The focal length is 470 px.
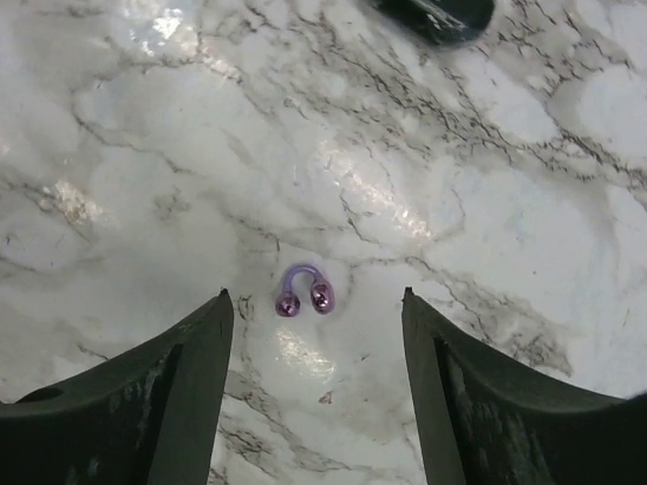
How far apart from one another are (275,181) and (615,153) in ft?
0.63

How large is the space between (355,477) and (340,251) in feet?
0.44

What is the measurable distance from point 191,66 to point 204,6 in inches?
1.03

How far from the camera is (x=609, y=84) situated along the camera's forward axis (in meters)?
0.25

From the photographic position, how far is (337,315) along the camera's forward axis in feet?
0.80

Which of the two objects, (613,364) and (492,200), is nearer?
(492,200)

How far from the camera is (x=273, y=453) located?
25.2 cm

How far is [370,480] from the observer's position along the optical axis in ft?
0.88

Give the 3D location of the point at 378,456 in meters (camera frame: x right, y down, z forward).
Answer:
(0.032, 0.124, 0.265)

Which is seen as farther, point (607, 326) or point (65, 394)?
point (607, 326)

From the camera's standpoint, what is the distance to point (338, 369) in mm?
250

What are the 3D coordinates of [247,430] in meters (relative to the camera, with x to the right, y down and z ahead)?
(-0.041, 0.100, 0.247)

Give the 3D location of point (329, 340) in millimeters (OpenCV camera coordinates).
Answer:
(4, 52, 245)

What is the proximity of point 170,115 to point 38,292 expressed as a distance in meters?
0.10

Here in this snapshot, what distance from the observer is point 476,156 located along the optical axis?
0.788 feet

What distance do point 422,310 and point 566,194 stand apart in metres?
0.17

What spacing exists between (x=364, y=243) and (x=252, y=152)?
2.83 inches

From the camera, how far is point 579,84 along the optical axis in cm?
24.3

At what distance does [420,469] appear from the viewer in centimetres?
27.2

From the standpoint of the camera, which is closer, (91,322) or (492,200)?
(91,322)

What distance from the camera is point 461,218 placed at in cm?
24.5

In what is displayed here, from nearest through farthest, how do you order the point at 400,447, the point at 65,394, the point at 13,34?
the point at 65,394, the point at 13,34, the point at 400,447

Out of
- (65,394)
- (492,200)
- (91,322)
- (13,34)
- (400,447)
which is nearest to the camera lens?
(65,394)
